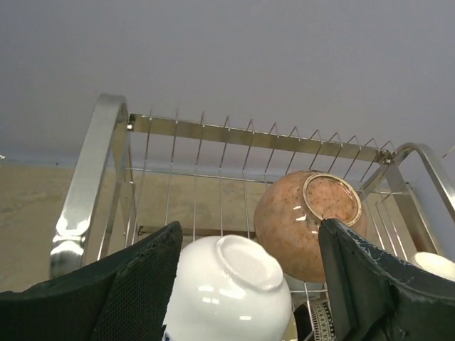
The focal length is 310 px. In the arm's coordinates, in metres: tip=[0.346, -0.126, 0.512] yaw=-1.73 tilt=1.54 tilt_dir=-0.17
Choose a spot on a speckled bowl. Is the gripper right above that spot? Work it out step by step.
Speckled bowl: at (310, 196)
Spot straight below the gripper: (223, 287)
Error right in the image ≈ 0.082 m
Error up in the image ≈ 0.104 m
Image right, in the arm's axes = (cos(yaw), sin(yaw)) = (cos(-1.73), sin(-1.73)) = (-0.159, -0.987)
Image up, in the arm's axes = (-sin(yaw), cos(yaw)) = (0.987, -0.159)
Move = error right × image right + error up × image up = 0.082 × (-0.159, -0.987) + 0.104 × (0.987, -0.159) = (0.090, -0.097) m
New position = tip + move = (0.346, -0.126) + (0.090, -0.097) = (0.436, -0.223) m
Length of the move = √(0.090² + (-0.097)²) = 0.132 m
Lined up (within 0.02 m)? 0.132 ≥ 0.02, so no
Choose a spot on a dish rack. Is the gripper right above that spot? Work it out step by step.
Dish rack: at (327, 151)
Spot straight below the gripper: (223, 287)
Error right in the image ≈ 0.139 m
Error up in the image ≈ 0.230 m
Image right, in the arm's axes = (cos(yaw), sin(yaw)) = (cos(-1.73), sin(-1.73)) = (-0.159, -0.987)
Image up, in the arm's axes = (-sin(yaw), cos(yaw)) = (0.987, -0.159)
Move = error right × image right + error up × image up = 0.139 × (-0.159, -0.987) + 0.230 × (0.987, -0.159) = (0.205, -0.174) m
New position = tip + move = (0.346, -0.126) + (0.205, -0.174) = (0.551, -0.300) m
Length of the move = √(0.205² + (-0.174)²) = 0.269 m
Lined up (within 0.02 m)? 0.269 ≥ 0.02, so no
